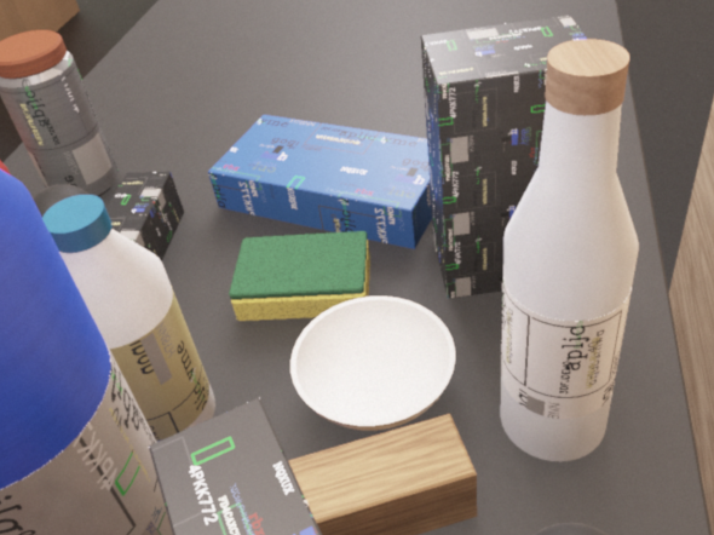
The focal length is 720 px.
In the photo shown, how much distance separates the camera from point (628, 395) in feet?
1.422

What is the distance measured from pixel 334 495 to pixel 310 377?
4.10 inches

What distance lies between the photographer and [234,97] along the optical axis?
758 mm

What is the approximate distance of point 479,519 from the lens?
38.8cm

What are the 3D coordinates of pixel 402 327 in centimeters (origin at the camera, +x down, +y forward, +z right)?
(3.9, 47.5, 3.0)

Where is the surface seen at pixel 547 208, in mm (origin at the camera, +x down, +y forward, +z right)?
(-25, 307, 81)

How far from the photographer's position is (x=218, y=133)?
0.707m

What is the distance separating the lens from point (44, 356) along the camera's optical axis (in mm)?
241

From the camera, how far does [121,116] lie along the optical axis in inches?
29.74

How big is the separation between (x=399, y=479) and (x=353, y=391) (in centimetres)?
9.8

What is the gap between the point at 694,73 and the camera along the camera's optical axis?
213.0cm

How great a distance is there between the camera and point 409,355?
0.468 meters

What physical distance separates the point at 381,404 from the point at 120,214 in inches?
10.06

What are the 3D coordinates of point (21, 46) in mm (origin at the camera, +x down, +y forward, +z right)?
(-177, 569, -269)

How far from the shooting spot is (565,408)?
0.374m
